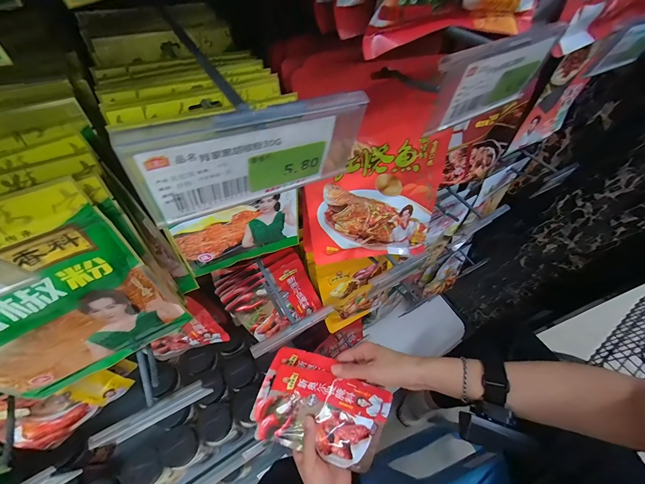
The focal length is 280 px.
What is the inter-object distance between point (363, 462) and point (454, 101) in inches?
18.35

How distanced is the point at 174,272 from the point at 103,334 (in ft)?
0.267

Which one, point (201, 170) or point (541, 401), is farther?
point (541, 401)

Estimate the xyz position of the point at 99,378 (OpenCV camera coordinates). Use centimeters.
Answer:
(-31.1, 19.0, 38.7)

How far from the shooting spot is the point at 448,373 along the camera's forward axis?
34.9 cm

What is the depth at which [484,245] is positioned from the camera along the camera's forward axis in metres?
0.781

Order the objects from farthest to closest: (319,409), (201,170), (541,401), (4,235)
(319,409) > (541,401) > (4,235) > (201,170)

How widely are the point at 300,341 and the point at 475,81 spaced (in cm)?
66.9

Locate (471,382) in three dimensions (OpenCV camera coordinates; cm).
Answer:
(18.1, 17.1, 33.8)

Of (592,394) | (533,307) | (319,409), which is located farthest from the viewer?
(533,307)

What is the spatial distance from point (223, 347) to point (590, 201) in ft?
2.545

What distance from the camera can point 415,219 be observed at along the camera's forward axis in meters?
0.353

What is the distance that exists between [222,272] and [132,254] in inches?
7.75

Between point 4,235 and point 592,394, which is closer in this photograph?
point 4,235

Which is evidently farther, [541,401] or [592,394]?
[541,401]

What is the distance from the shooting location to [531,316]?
2.563ft

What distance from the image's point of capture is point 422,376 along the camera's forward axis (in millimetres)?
358

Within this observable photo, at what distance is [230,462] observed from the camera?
0.545 metres

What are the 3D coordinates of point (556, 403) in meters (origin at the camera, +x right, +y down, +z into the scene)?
(0.264, 0.183, 0.313)

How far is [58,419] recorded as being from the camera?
1.202ft

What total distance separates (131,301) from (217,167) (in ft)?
0.587

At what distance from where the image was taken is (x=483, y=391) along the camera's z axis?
1.086 ft

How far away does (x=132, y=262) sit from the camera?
20.9 cm
